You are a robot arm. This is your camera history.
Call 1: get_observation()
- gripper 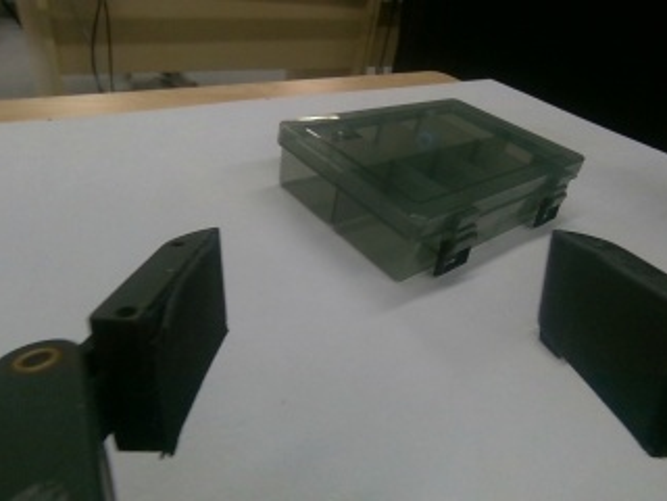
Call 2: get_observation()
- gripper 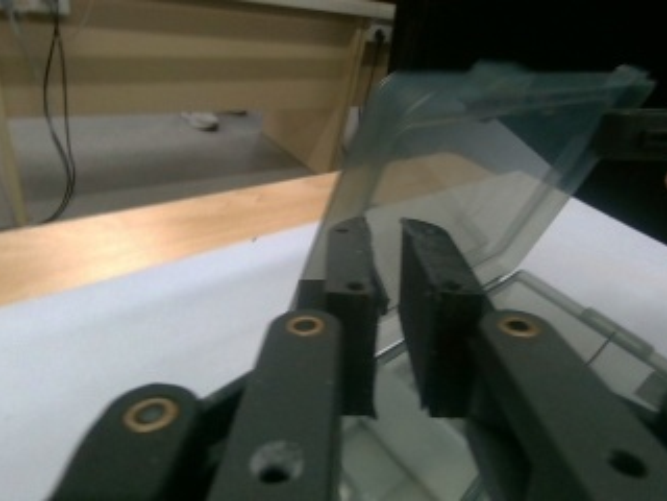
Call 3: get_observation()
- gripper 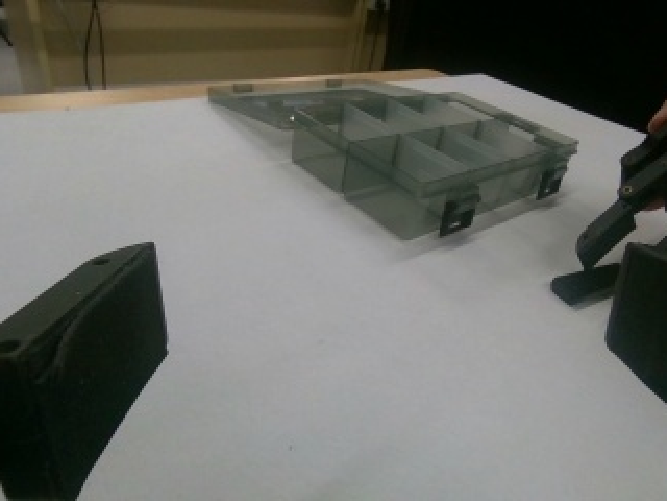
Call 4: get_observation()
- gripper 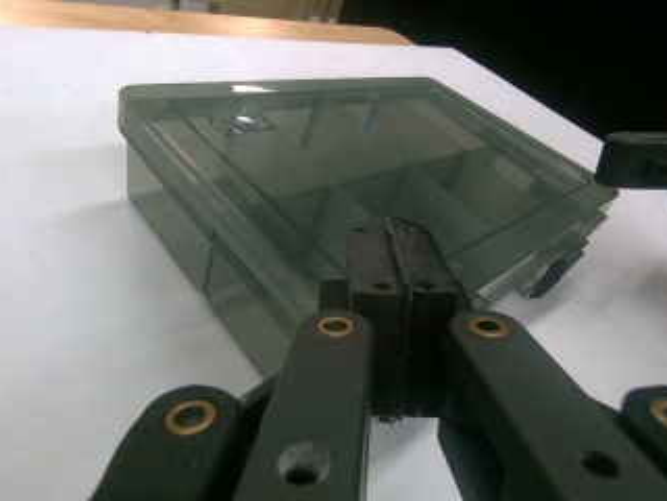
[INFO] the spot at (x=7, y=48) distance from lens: 0.242 meters
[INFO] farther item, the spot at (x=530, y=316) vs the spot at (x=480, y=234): The spot at (x=530, y=316)
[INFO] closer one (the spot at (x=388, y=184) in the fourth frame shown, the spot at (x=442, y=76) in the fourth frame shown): The spot at (x=388, y=184) in the fourth frame shown
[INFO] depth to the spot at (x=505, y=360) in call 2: 0.064 meters
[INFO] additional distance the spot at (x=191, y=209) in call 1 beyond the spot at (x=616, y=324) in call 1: 0.211 meters
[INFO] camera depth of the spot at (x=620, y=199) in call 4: 0.364 meters
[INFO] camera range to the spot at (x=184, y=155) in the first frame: 0.349 meters
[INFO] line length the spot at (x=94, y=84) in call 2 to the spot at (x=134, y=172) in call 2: 0.510 meters
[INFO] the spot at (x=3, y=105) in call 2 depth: 1.174 meters
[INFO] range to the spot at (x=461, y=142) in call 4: 0.250 meters
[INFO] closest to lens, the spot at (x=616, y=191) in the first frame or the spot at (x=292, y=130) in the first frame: The spot at (x=292, y=130) in the first frame
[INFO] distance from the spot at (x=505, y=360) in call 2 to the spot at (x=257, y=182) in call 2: 1.821 meters
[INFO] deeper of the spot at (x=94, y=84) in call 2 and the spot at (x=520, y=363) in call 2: The spot at (x=94, y=84) in call 2
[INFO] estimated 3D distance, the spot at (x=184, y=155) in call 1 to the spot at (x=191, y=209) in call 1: 0.077 meters
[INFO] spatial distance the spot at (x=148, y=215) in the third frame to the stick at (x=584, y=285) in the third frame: 0.257 meters
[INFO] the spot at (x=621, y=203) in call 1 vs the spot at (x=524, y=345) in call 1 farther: The spot at (x=621, y=203) in call 1
